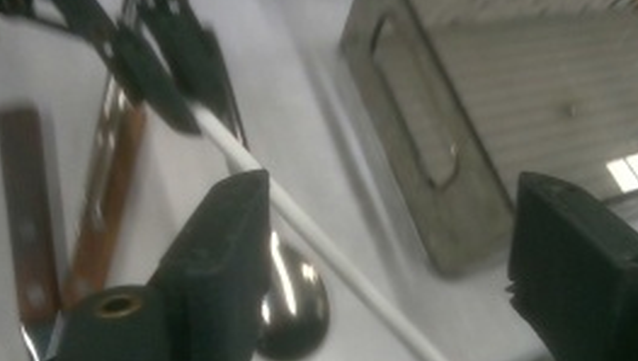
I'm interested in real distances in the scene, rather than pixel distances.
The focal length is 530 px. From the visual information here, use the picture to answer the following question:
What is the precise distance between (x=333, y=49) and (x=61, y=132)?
0.482 ft

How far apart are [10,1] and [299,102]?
156 millimetres

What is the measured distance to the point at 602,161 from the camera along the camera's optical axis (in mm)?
302

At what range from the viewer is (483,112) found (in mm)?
299

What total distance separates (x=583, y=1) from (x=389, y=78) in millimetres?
193

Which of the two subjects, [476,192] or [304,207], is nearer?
[476,192]

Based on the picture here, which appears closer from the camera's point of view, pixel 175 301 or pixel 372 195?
pixel 175 301

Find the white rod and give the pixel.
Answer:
(352, 277)

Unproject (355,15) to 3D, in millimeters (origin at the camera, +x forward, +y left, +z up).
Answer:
(270, -19, 85)

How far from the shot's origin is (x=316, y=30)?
304mm

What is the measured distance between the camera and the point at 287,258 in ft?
0.780

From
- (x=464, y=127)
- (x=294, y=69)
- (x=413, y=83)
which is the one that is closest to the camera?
(x=464, y=127)

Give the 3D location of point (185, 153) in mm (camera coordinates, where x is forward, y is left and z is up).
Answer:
(253, 63, 13)

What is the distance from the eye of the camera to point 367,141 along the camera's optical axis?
0.908ft

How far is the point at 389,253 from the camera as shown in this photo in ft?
0.825

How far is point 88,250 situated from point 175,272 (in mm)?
160

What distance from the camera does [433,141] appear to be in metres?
0.233

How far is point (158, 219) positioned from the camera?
0.775ft
